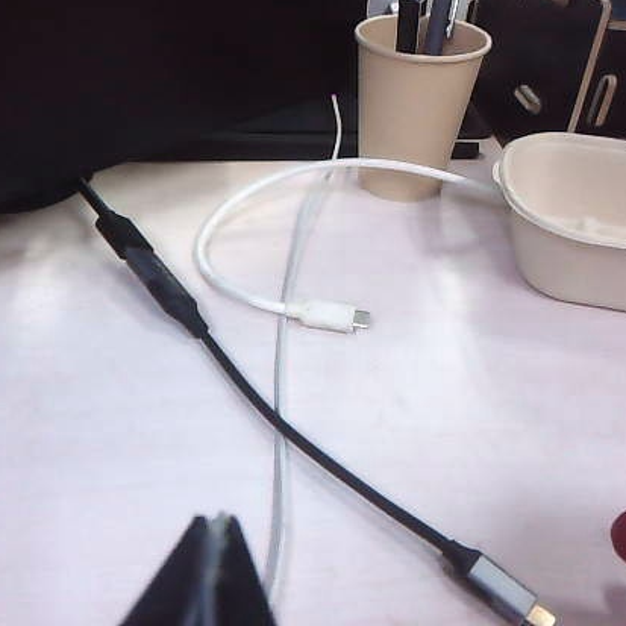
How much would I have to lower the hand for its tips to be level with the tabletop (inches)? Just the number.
4.8

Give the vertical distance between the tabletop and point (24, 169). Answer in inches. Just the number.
2.2

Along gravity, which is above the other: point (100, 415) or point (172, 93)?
point (172, 93)

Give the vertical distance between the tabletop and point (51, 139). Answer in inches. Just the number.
2.6

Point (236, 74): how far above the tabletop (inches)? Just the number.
3.0

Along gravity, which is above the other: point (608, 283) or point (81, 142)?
point (81, 142)

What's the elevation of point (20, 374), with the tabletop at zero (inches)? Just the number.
0.0

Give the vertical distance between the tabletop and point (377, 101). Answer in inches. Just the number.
2.3

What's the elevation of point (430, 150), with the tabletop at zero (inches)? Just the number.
1.4

